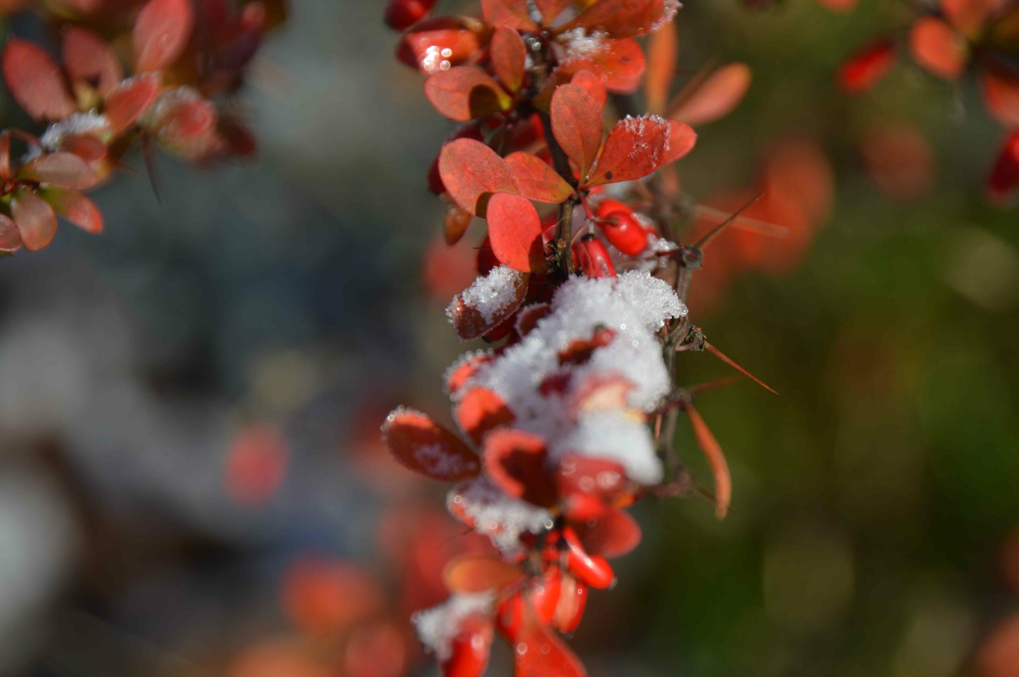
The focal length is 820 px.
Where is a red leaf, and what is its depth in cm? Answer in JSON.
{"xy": [713, 461], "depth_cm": 13.2}
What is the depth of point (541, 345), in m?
0.115
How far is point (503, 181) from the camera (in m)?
0.123
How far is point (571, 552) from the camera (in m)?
0.123
